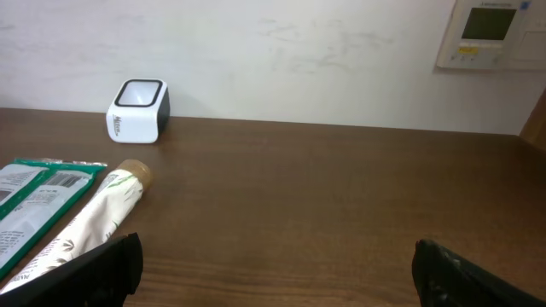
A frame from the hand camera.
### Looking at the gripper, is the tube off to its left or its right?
left

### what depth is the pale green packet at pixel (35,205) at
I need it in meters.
0.332

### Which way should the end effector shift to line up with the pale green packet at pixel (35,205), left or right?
left

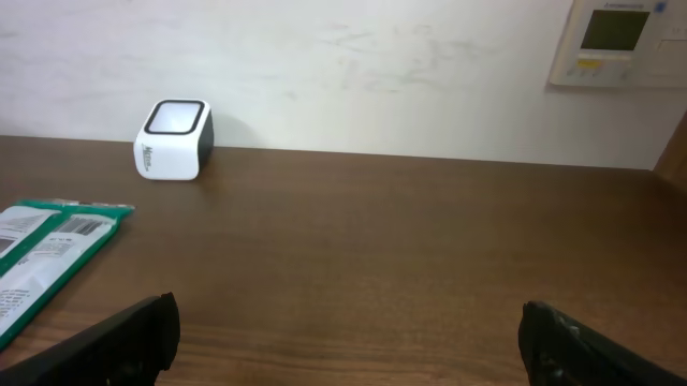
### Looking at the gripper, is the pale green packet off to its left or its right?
left

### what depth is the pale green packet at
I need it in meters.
0.368

